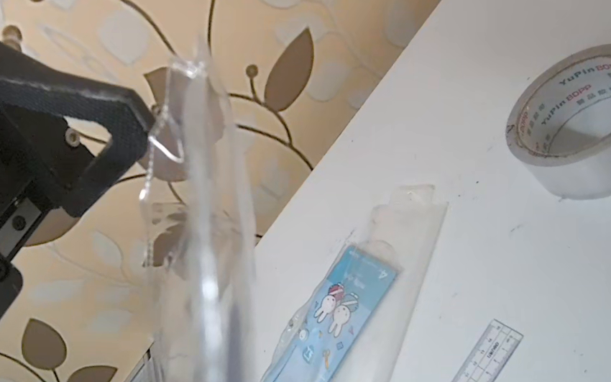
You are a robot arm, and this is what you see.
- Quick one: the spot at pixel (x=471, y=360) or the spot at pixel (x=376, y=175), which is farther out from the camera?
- The spot at pixel (x=376, y=175).
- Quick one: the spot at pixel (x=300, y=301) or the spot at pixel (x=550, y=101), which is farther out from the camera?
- The spot at pixel (x=300, y=301).
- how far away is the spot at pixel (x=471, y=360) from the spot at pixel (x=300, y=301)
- 8.6 inches.
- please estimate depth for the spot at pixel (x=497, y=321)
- 16.0 inches.
